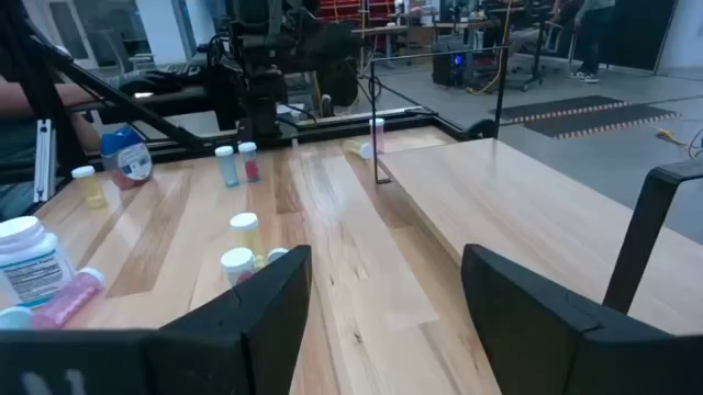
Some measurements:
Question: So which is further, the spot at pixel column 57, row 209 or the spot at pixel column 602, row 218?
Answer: spot at pixel column 57, row 209

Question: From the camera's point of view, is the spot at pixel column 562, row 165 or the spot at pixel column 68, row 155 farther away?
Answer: spot at pixel column 562, row 165

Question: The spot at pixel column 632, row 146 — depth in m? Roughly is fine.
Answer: 2.85

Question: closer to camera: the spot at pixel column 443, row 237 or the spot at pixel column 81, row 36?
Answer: spot at pixel column 443, row 237

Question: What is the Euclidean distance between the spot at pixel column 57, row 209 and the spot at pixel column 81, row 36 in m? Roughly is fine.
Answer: 4.54

